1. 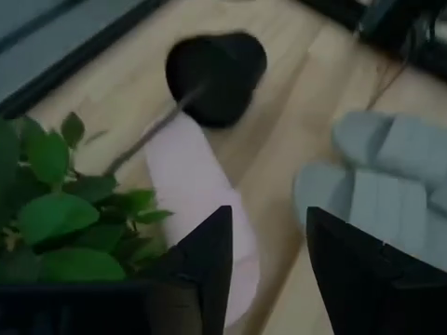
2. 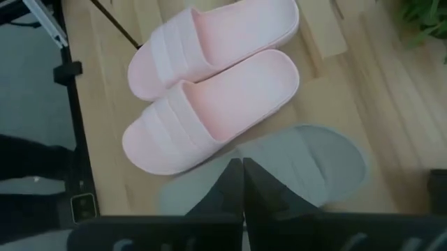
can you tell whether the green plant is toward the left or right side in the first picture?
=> left
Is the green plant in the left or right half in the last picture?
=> right
